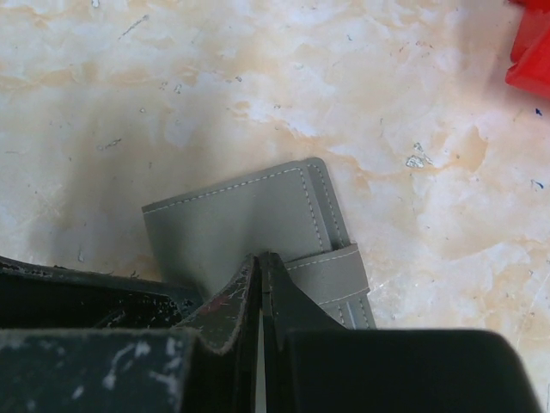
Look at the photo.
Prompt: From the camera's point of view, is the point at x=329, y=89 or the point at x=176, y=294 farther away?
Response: That would be the point at x=329, y=89.

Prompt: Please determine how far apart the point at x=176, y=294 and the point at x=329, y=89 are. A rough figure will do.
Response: Roughly 0.11 metres in a straight line.

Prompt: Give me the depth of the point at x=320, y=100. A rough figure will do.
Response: I'd estimate 0.17 metres.

